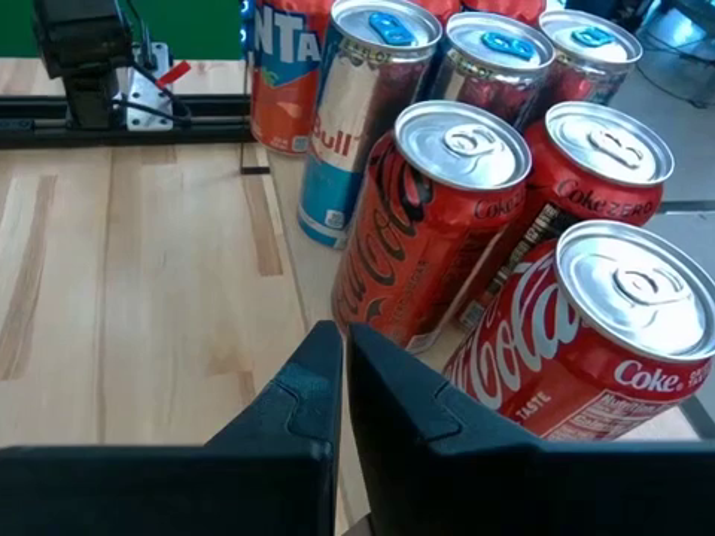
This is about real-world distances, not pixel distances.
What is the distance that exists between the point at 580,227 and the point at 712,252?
2.236 meters

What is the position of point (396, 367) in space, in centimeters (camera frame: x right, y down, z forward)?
(0.6, 1.6, 8.2)

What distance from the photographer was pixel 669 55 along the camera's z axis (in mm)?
3166

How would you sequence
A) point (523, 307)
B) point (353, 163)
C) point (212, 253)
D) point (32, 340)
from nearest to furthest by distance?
point (523, 307) < point (353, 163) < point (32, 340) < point (212, 253)

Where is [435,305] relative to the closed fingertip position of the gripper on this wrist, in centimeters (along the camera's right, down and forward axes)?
(3.6, 0.0, 11.4)

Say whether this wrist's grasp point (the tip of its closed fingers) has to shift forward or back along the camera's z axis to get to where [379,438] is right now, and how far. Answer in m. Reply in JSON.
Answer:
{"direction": "back", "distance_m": 0.030}

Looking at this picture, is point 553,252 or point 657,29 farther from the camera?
point 657,29

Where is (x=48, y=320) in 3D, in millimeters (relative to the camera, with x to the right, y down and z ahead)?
(-261, 45, 382)

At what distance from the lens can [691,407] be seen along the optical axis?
1530mm

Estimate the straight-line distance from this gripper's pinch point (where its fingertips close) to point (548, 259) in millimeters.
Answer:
86

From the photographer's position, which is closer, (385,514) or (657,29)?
(385,514)

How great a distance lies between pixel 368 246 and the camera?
211 mm

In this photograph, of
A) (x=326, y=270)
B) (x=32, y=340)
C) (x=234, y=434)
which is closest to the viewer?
(x=234, y=434)

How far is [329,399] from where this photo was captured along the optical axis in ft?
0.229

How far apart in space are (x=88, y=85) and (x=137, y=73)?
94 millimetres

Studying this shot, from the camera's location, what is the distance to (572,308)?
0.501 ft

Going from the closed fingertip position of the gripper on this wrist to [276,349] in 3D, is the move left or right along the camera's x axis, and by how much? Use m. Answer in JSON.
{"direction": "left", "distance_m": 0.070}

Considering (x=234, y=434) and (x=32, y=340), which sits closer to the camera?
(x=234, y=434)

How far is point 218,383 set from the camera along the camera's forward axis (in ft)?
1.262

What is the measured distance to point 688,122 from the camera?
266.1 cm

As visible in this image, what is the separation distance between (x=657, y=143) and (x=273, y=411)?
22.1 centimetres

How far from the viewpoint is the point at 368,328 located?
10.2 centimetres

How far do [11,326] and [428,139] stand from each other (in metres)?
0.377

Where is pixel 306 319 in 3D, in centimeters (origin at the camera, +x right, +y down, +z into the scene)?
(-3.0, 2.9, 27.6)

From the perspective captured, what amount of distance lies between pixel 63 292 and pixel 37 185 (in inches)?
5.75

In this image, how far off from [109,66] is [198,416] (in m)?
0.363

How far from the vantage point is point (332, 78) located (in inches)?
8.83
